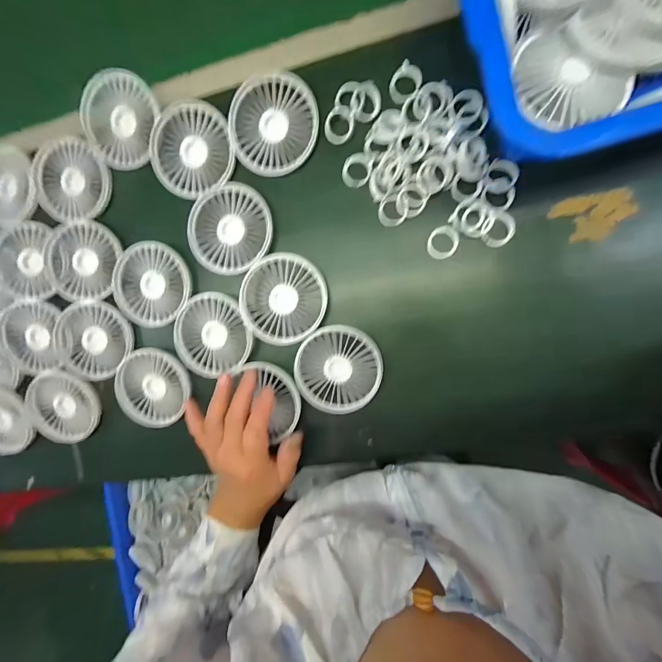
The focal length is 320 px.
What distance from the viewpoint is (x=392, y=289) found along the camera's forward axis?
61.7cm

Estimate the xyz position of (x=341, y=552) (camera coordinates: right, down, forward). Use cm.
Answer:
(0.8, 15.1, 21.9)

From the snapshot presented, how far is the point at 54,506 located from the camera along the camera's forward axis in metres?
1.297

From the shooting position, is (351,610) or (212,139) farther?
(212,139)

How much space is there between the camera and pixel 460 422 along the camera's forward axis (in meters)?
0.579

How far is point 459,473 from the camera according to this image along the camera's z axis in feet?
0.858

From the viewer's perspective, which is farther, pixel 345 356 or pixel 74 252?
pixel 74 252

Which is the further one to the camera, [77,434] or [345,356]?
[77,434]

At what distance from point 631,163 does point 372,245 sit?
0.360 metres

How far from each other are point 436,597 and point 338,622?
0.205ft

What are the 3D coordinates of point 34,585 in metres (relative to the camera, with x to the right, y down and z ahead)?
(-1.355, 1.171, 1.508)

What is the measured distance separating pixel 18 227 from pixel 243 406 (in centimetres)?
33.6

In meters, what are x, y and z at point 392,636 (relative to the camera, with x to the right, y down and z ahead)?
(0.037, 0.179, 0.186)

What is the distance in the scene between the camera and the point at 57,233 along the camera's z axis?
37.5 cm

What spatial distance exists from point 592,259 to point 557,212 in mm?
168

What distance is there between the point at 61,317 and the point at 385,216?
1.251 ft

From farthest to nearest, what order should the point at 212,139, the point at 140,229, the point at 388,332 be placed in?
the point at 388,332, the point at 140,229, the point at 212,139

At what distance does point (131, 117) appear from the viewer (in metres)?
0.346

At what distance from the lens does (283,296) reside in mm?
333

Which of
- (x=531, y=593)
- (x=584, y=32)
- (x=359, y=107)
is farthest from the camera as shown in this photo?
(x=359, y=107)

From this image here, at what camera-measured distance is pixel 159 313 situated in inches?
14.30

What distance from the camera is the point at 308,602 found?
0.205 metres

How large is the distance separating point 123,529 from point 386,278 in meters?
0.864
